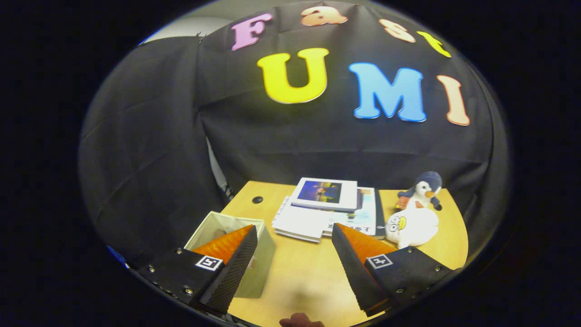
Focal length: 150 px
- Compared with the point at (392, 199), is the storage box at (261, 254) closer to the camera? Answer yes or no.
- yes
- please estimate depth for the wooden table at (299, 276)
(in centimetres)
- around 32.8 centimetres
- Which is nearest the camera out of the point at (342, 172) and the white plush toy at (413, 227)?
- the white plush toy at (413, 227)
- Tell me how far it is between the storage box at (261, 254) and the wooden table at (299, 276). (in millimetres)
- around 149 millimetres
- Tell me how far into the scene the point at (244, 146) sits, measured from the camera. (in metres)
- around 0.835 metres
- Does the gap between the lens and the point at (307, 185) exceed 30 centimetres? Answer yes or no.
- yes
